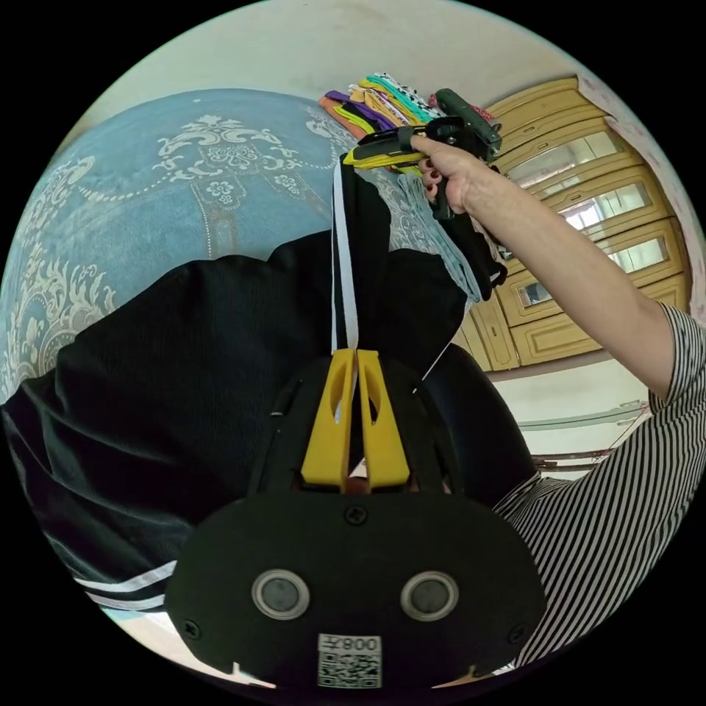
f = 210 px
camera depth of the point at 486,338:
187.5 centimetres
the point at 492,424 → the point at 264,197 length:
66.6 centimetres
depth to the point at 212,465:
17.5 centimetres
straight-line distance the point at 212,465 to the point at 515,476:
57.0 centimetres
the point at 264,197 depth (from camera):
28.8 centimetres
Euclidean the point at 486,338–the point at 197,465:
231.1 centimetres
the point at 384,444 depth from viewpoint:
7.3 centimetres
